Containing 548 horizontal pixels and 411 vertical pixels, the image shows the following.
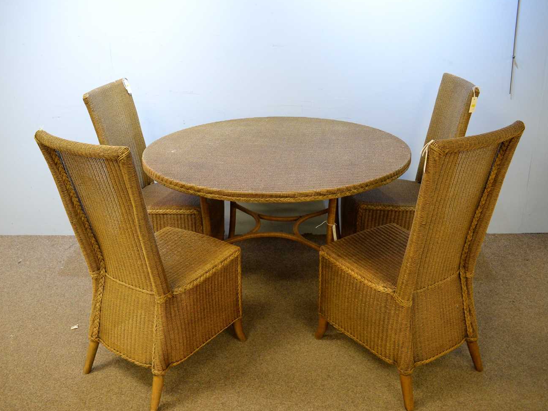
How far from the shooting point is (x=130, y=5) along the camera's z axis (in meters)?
2.41

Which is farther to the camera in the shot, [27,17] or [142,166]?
[27,17]

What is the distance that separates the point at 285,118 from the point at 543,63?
1288 mm

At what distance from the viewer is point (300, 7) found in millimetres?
2413

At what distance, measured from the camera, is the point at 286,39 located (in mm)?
2470

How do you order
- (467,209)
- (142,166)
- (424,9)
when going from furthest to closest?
(424,9) → (142,166) → (467,209)

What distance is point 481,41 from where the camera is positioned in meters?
2.46

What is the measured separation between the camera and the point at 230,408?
1.69m

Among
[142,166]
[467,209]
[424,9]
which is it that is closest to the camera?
[467,209]

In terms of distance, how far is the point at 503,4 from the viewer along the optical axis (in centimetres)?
240

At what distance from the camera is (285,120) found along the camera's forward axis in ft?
8.07

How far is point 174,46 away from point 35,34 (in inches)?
27.5

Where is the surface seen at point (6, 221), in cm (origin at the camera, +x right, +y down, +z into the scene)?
(-155, 9, 287)

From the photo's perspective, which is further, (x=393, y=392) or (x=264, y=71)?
(x=264, y=71)

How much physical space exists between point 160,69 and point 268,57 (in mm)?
543

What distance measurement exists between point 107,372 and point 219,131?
1123mm

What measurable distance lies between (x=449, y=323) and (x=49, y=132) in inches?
84.5

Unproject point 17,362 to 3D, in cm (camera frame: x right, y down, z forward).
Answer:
(-98, 60, 190)

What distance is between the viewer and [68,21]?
2445mm

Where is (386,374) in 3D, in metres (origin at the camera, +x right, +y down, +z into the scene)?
(0.41, 0.61, 1.84)

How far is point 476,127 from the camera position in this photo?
262cm

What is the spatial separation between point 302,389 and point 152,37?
5.79ft

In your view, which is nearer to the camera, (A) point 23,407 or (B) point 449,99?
(A) point 23,407
